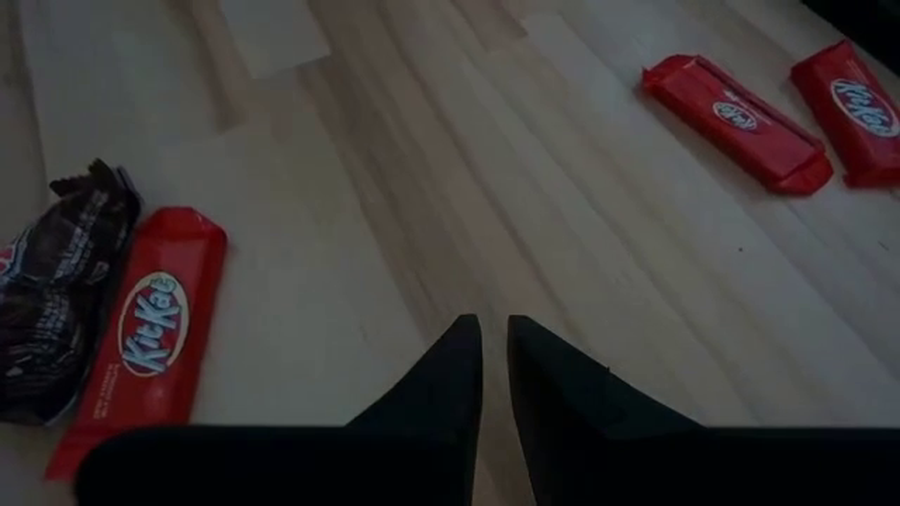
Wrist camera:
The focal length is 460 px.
- how much further does the gripper need to advance to be level with the red candy bar @ (779, 153)
- It's 10.2 cm.
- how far to the red KitKat bar @ (854, 110) from the fingertips
- 21.4 cm from the fingertips.
- Which way is the red candy bar @ (779, 153), left or right of the gripper jaws?
- Easy: right.
